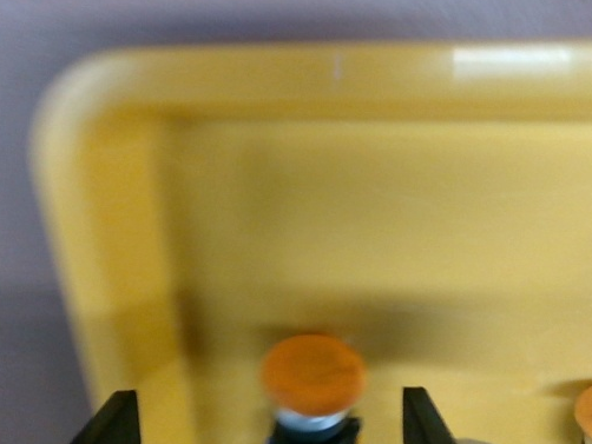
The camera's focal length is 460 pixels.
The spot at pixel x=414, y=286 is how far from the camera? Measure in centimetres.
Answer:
16.8 centimetres or so.
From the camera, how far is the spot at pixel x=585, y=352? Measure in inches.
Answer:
Somewhere near 6.7 inches.
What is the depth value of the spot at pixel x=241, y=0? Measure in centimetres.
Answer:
About 13.8 centimetres from the camera.
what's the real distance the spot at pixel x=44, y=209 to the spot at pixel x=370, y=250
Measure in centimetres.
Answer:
Just about 12.3 centimetres.
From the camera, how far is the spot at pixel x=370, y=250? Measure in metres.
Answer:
Roughly 0.165 metres.
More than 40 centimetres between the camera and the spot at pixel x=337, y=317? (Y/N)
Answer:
N
